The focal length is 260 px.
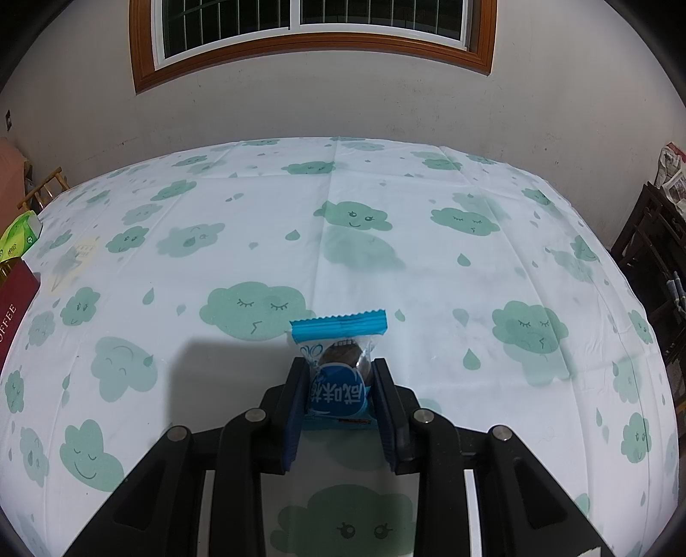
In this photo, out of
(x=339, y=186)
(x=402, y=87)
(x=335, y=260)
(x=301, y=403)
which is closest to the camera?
(x=301, y=403)

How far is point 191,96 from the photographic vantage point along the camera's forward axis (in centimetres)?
74.6

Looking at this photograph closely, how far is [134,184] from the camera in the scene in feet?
1.00

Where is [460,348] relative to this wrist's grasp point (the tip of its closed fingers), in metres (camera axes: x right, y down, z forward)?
(0.069, -0.007, 0.008)

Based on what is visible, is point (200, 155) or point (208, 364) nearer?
point (208, 364)

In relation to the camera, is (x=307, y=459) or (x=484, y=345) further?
(x=484, y=345)

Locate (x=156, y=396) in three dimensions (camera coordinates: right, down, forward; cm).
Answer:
(-10.0, 5.5, 11.2)

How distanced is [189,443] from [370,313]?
87mm

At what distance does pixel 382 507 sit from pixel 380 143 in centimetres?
43.7

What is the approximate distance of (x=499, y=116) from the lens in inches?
29.57

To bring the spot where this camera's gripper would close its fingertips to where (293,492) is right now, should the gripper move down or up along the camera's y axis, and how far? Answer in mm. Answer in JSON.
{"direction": "down", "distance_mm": 48}

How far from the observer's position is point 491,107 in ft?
2.39

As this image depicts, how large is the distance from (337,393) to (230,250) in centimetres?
14.2

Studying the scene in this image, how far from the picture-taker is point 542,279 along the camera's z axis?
17.5 cm

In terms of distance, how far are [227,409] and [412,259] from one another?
15.3 cm

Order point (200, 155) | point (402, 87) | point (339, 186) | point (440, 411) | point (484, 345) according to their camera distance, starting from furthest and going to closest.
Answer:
point (402, 87) → point (200, 155) → point (339, 186) → point (484, 345) → point (440, 411)

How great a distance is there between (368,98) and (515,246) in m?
0.92

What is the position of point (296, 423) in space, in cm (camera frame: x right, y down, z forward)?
(-1.4, 4.2, 8.1)

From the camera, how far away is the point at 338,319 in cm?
11.5

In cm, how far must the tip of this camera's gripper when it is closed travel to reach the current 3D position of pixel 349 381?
3.2

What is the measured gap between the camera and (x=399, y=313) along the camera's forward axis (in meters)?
0.15

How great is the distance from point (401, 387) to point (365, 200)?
0.621ft

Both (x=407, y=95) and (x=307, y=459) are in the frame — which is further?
(x=407, y=95)

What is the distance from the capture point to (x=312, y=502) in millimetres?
87

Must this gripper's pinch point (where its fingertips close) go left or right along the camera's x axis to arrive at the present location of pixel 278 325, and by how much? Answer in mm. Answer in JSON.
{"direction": "left", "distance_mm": 35}

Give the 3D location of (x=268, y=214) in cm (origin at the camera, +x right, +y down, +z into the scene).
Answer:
(-6.1, -7.2, 22.0)

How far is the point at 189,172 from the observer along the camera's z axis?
304mm
